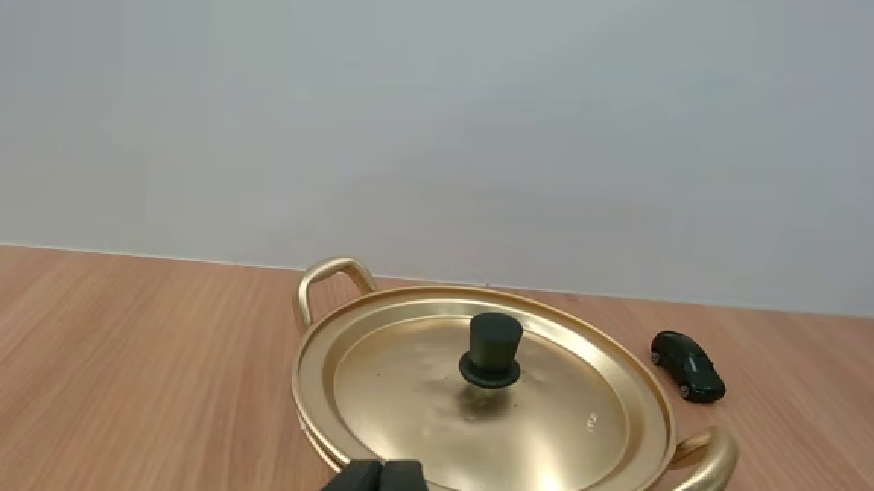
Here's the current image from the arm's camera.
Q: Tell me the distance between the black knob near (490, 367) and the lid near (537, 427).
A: ~3.1 centimeters
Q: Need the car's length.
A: ~6.5 centimeters
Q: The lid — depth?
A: ~23.7 centimeters
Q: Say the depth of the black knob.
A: ~24.5 centimeters
